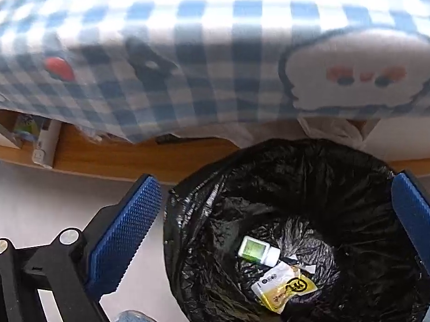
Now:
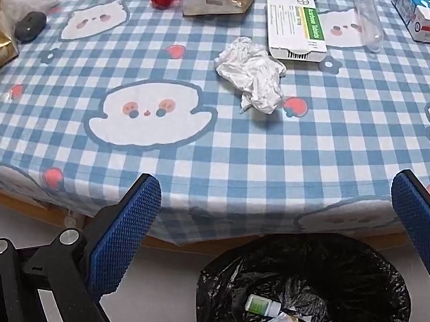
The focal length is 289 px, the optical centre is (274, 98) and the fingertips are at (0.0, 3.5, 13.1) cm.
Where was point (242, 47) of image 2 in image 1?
out of view
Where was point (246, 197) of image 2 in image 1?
[202, 17]
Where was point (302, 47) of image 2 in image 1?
out of view
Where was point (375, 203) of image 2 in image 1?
[398, 40]
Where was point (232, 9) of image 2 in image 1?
out of view
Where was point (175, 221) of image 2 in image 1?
[114, 82]
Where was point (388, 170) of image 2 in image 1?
[407, 3]
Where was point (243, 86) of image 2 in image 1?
out of view
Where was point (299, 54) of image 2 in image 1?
out of view
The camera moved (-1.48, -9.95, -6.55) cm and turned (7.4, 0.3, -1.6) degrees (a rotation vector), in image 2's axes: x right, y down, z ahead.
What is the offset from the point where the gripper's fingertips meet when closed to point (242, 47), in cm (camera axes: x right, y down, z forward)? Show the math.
In image 1: out of view, so can't triangulate
Depth ≈ 27.9 cm
Right of the camera = (x - centre x) · depth / focal length = (242 - 274) · 27.9 / 289 = -3.1 cm
Down from the camera = (y - centre y) · depth / focal length = (47 - 98) · 27.9 / 289 = -4.9 cm
Offset = (right, down, depth) - fingertips = (-3.1, -4.9, 27.9) - (0.0, 3.5, 13.1) = (-3.1, -8.4, 14.8) cm
If I closed now, would that point be between the fingertips? no
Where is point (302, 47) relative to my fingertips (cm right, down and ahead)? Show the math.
In image 1: out of view, so can't triangulate
Depth ≈ 29.0 cm
Right of the camera = (x - centre x) · depth / focal length = (302 - 274) · 29.0 / 289 = 2.8 cm
Down from the camera = (y - centre y) · depth / focal length = (47 - 98) · 29.0 / 289 = -5.1 cm
Offset = (right, down, depth) - fingertips = (2.8, -5.1, 29.0) - (0.0, 3.5, 13.1) = (2.8, -8.6, 15.9) cm
If I closed now, would that point be between the fingertips? no
